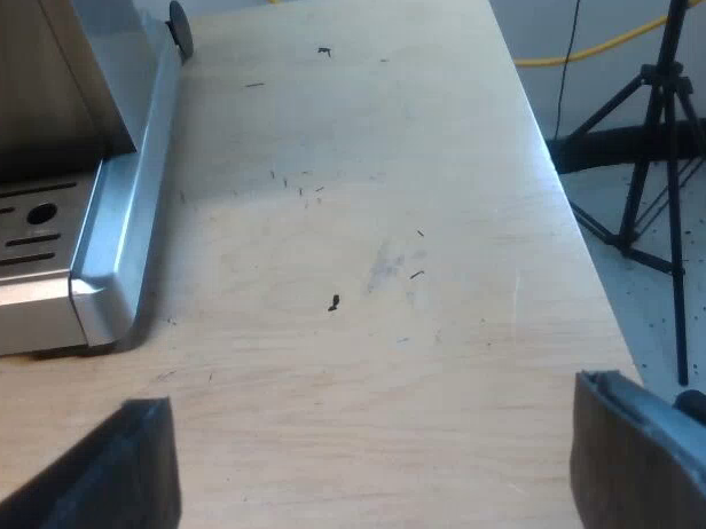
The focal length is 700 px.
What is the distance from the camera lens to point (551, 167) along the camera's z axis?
502 mm

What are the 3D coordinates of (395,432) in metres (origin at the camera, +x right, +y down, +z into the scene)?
(0.023, 0.090, 0.373)

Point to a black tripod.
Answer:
(661,162)

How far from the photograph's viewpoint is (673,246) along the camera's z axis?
1222mm

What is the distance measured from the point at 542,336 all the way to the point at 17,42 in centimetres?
35.3

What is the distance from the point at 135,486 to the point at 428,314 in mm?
339

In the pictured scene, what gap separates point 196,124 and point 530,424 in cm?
37.3

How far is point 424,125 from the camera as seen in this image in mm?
553

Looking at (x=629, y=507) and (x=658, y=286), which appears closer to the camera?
(x=629, y=507)

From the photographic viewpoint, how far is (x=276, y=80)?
62.0 cm

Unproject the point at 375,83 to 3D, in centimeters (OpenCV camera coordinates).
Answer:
(1.9, -15.5, 60.1)

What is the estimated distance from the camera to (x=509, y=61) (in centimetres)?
59.9

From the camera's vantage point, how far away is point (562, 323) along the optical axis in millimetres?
409

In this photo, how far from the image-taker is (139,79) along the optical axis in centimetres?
51.0

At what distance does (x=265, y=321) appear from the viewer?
1.434 feet

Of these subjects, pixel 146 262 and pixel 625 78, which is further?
pixel 625 78

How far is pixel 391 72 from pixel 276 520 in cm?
39.7

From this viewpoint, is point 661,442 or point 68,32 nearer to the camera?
point 661,442
